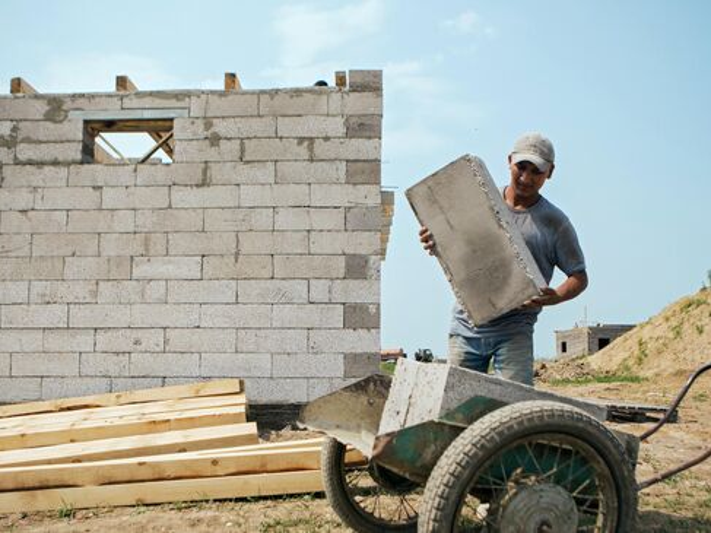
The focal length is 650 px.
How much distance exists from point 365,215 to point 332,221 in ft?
1.04

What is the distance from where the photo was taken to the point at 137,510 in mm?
3614

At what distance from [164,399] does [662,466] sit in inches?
155

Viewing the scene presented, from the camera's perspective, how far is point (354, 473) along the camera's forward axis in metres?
4.19

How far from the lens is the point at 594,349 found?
24.7m

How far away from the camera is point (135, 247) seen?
20.1ft

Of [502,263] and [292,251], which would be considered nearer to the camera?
[502,263]

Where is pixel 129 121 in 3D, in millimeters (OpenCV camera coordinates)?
(-2212, -1413, 6355)

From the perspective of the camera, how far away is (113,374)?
5.96 metres

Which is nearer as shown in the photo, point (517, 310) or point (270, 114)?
point (517, 310)

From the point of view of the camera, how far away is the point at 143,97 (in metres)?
6.35

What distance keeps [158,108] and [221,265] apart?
1687 millimetres

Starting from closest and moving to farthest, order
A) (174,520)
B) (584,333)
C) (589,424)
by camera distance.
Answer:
1. (589,424)
2. (174,520)
3. (584,333)

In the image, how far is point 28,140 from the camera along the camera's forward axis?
20.7 feet

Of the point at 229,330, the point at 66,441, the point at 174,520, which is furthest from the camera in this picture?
the point at 229,330

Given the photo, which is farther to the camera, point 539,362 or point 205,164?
point 539,362

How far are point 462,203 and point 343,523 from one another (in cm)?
164

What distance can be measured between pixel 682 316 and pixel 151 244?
18276mm

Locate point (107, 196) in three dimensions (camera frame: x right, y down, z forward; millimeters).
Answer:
(-2369, -669, 6204)

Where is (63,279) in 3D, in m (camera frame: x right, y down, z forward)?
(-2.74, 0.12, 6.09)

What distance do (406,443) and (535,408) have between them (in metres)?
0.45

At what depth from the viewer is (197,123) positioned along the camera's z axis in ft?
20.7

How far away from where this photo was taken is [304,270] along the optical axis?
19.8ft
